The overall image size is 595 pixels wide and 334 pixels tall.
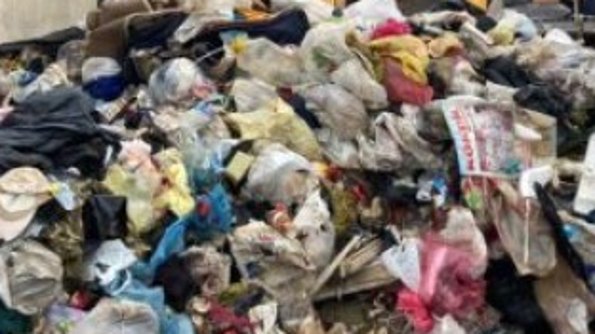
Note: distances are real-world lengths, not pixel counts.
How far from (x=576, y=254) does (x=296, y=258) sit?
119 centimetres

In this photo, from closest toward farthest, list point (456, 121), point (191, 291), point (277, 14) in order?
point (191, 291), point (456, 121), point (277, 14)

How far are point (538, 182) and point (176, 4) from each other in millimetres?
2806

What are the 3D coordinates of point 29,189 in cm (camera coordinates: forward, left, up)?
(409, 98, -8)

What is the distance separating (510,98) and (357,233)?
1.17 meters

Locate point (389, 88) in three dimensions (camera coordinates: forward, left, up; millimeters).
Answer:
(5386, -462, 390)

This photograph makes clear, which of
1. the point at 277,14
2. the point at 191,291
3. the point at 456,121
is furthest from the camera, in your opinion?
the point at 277,14

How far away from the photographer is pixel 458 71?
5574 mm

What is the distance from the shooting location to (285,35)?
609 cm

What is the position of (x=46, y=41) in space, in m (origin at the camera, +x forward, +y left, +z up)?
(6.93, 1.57, 0.79)

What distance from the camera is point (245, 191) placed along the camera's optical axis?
4.77 metres

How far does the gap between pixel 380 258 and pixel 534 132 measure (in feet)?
3.72

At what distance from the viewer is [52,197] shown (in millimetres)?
4142

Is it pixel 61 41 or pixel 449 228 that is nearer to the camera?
pixel 449 228

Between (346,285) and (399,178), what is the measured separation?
0.67 meters

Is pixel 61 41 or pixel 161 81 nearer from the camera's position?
pixel 161 81

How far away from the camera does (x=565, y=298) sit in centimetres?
448

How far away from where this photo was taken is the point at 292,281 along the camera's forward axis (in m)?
4.38

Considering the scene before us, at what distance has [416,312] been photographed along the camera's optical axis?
4331mm

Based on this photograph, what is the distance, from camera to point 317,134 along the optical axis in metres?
5.25

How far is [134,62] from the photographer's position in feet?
20.0

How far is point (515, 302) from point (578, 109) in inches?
57.5

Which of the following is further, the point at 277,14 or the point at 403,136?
the point at 277,14
